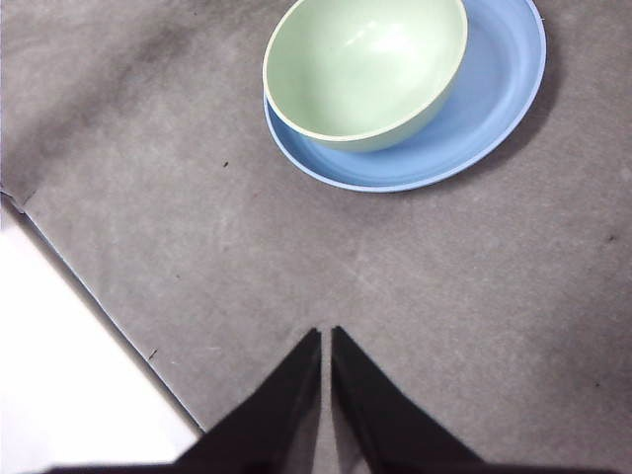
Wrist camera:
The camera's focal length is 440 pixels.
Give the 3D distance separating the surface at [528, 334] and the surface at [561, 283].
3.5 centimeters.
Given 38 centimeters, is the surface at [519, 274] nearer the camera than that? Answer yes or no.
Yes.
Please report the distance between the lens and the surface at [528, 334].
25.8 centimeters.
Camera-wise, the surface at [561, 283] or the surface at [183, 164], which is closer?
The surface at [561, 283].
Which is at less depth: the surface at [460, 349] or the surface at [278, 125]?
The surface at [460, 349].
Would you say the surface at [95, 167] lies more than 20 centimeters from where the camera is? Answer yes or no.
Yes.
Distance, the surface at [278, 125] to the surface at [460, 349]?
20.2 centimeters.
